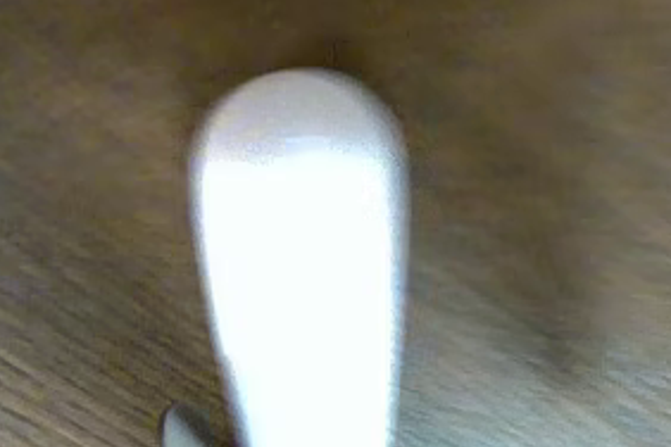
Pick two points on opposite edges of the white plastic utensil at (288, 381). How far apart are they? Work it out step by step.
Physical size ≈ 2.2 cm
Opposite edges: (227, 381), (396, 381)
Apparent size = 396 − 227 = 169 px
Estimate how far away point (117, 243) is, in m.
0.093
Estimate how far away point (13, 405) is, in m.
0.097
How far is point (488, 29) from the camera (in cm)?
9.2
